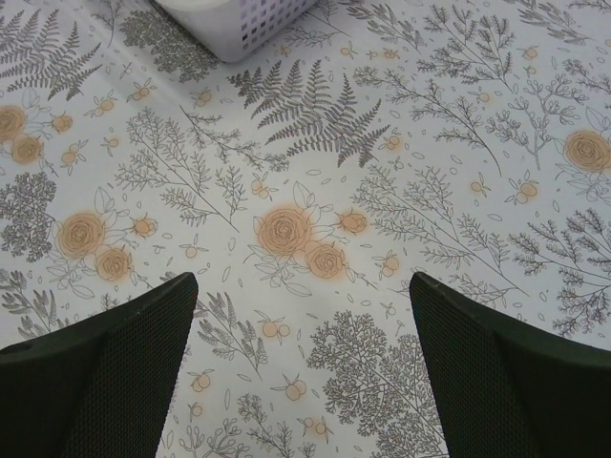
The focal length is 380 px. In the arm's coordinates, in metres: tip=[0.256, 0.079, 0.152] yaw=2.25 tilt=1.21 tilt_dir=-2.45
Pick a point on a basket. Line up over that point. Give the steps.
Basket: at (232, 28)
Spot straight below the gripper: (311, 321)
Gap right in the picture ≈ -0.063 m
Gap up in the picture ≈ 0.227 m
Picture right, in the arm's axes = (cos(yaw), sin(yaw)) = (cos(2.25), sin(2.25)) = (-0.628, 0.778)
Picture up, in the arm's axes = (-sin(yaw), cos(yaw)) = (-0.778, -0.628)
Move = gap right × picture right + gap up × picture up = -0.063 × (-0.628, 0.778) + 0.227 × (-0.778, -0.628) = (-0.137, -0.192) m
New position = tip + move = (0.256, 0.079) + (-0.137, -0.192) = (0.119, -0.113) m
Length of the move = √((-0.137)² + (-0.192)²) = 0.236 m
Lined up already (within 0.02 m)? 0.236 ≥ 0.02, so no
